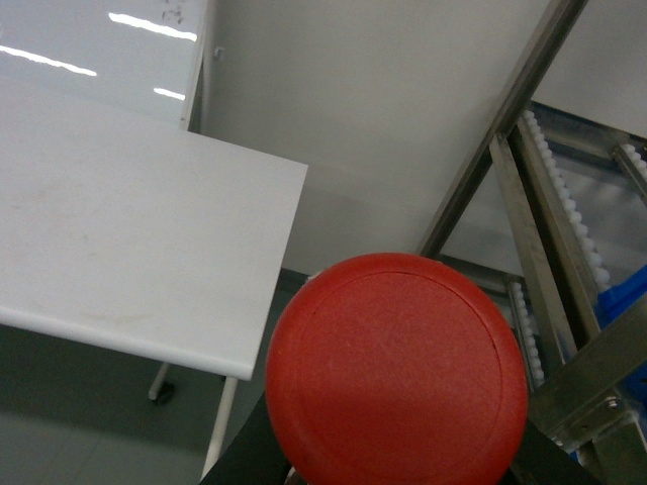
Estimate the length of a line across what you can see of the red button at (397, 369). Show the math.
Physical size: about 4.0 cm
Endpoints: (267, 369), (523, 369)
Size in the image = 523 - 267 = 256 px
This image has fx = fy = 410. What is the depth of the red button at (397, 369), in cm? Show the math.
Depth = focal length * physical size / size in the image = 410 * 4.0 / 256 = 6.4 cm
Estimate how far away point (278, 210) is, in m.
0.682
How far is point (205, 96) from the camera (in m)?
0.816
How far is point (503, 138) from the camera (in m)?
0.916
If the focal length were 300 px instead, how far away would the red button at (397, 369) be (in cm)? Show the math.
Depth = focal length * physical size / size in the image = 300 * 4.0 / 256 = 4.7 cm
